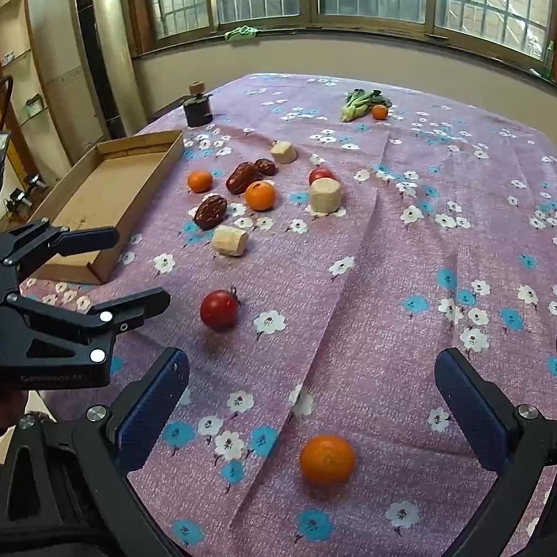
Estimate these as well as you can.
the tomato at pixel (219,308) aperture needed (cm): 3.2
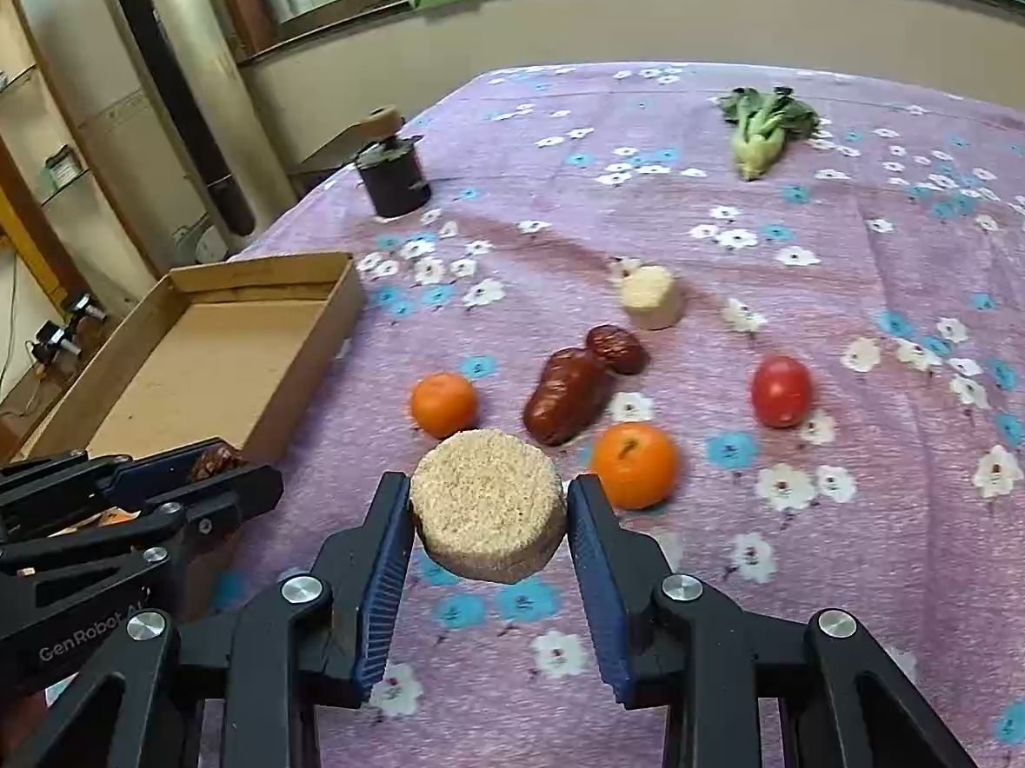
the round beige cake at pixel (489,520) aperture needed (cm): 3.2
